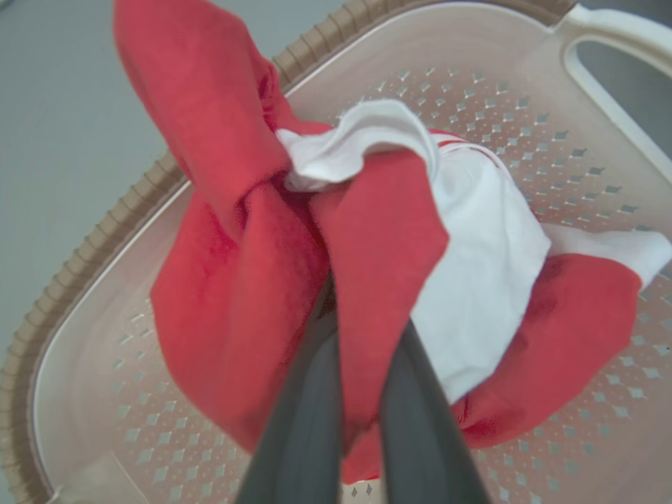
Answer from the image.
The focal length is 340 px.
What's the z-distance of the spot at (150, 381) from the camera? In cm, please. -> 20.3 centimeters
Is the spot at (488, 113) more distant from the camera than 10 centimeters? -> yes
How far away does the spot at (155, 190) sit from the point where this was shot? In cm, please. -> 13.9 centimeters
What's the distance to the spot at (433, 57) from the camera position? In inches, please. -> 6.0 inches
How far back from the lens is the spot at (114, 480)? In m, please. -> 0.167 meters
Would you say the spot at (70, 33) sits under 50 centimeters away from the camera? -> yes
